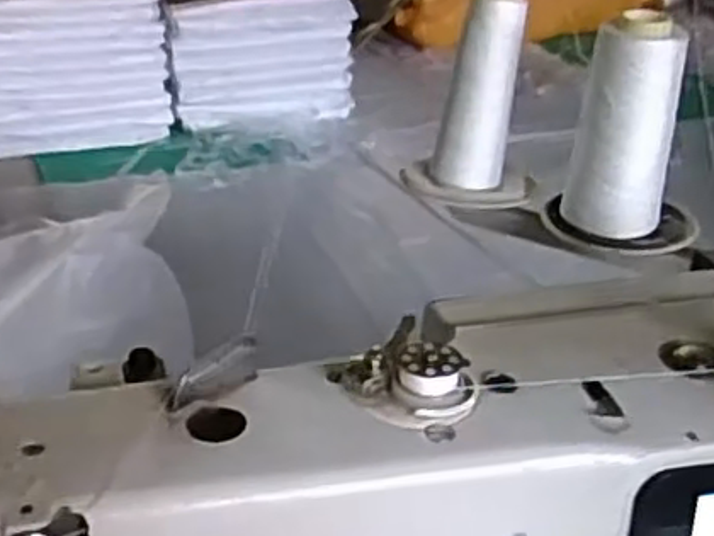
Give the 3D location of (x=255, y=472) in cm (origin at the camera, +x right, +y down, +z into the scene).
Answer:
(-3.7, 7.5, 37.8)

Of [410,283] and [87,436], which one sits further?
[410,283]

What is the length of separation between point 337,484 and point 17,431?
117 millimetres

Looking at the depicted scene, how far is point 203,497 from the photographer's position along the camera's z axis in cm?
37.2

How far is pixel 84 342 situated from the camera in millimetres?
1772

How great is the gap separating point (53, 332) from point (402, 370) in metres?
1.43

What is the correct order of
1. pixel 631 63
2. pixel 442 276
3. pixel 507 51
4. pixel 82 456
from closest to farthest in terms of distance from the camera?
pixel 82 456, pixel 631 63, pixel 507 51, pixel 442 276

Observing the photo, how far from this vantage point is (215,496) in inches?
14.71

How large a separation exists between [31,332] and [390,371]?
55.07 inches

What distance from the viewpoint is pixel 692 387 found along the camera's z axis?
1.395 ft

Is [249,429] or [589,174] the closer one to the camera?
[249,429]

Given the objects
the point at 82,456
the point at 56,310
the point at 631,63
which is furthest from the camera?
the point at 56,310

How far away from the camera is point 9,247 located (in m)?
1.69

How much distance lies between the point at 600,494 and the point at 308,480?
0.362 ft

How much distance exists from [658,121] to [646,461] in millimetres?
466

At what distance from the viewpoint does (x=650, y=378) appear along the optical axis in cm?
42.7

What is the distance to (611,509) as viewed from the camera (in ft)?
1.29

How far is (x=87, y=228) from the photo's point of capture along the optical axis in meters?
1.81

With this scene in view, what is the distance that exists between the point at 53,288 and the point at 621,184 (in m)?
1.15

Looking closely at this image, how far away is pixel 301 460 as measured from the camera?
38.1 centimetres

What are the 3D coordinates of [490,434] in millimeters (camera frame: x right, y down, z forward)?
(50, 63, 391)

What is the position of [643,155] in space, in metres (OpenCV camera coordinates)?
(0.222, -0.086, 0.817)
